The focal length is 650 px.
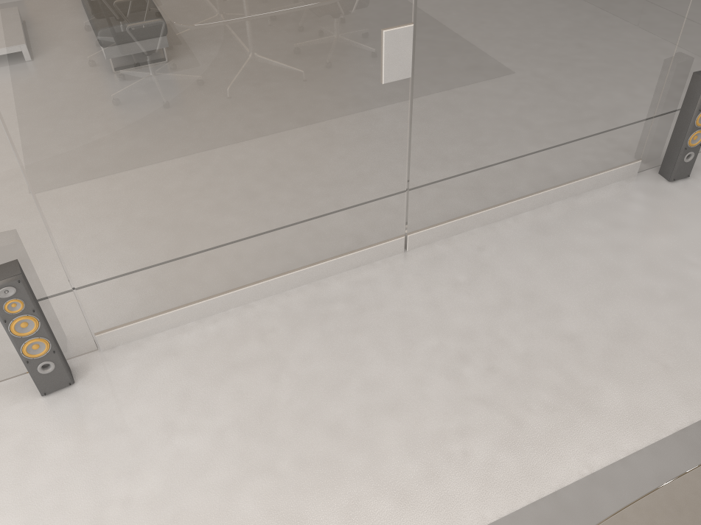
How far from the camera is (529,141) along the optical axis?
3639mm

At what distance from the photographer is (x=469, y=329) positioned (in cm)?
329

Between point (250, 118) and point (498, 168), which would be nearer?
point (250, 118)

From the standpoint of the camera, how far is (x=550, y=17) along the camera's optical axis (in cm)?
317

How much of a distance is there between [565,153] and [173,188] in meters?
2.27

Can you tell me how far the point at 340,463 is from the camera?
108 inches

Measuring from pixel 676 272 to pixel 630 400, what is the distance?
0.98 metres

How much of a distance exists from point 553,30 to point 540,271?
125cm

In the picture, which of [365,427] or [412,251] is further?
[412,251]

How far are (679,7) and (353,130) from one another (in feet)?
6.39

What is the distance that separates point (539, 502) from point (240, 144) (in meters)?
1.94

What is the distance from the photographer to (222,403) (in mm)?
2989

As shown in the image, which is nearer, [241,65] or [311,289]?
[241,65]

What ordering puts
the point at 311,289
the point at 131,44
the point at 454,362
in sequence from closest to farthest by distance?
the point at 131,44
the point at 454,362
the point at 311,289

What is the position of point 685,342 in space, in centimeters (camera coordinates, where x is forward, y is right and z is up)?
(320, 164, -39)

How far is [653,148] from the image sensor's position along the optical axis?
419cm

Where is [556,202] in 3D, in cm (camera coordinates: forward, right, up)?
(406, 128, 38)

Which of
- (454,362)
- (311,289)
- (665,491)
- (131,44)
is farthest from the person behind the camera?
(311,289)

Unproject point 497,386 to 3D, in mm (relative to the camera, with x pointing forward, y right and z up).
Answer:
(3022, 678, -576)

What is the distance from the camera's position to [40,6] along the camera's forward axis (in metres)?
2.21

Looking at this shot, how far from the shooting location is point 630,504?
1.82m

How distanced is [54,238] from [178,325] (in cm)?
81

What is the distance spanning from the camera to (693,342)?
10.5ft
